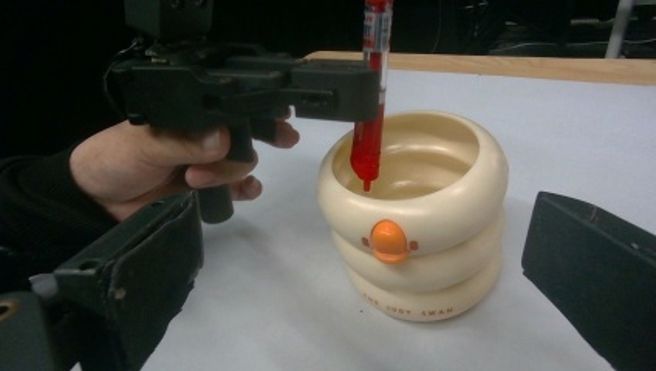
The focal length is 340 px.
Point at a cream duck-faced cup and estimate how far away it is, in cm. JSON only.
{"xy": [418, 228], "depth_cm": 14.9}
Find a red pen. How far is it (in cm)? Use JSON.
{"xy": [367, 133], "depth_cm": 16.7}
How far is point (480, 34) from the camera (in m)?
1.759
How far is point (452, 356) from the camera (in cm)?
19.0
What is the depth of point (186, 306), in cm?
26.8
